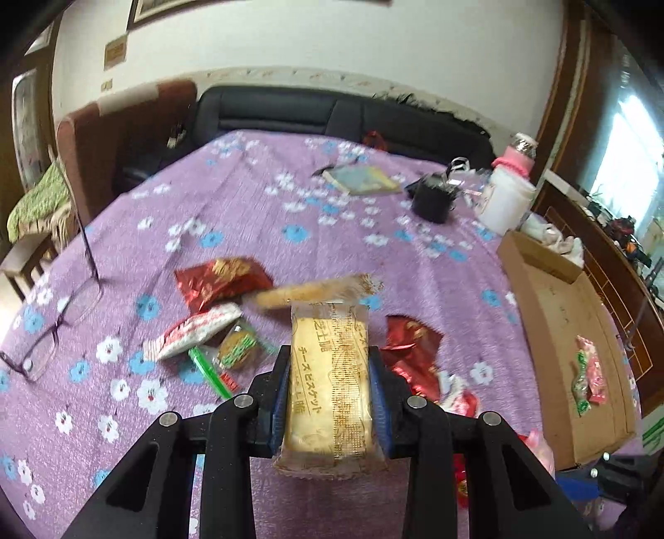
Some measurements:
Input: Is the distance from the camera to the booklet near (x=364, y=180) greater than the distance to the yellow biscuit packet near (x=329, y=381)? Answer yes or no.
Output: yes
Input: Is the distance from the camera to pixel (x=506, y=294) greater than the distance to the black cup near (x=431, y=203)? Answer yes or no.
Output: no
Input: Is the distance from the camera to the white jar near (x=504, y=203) greater than the distance to pixel (x=187, y=127)? Answer yes or no.
Output: no
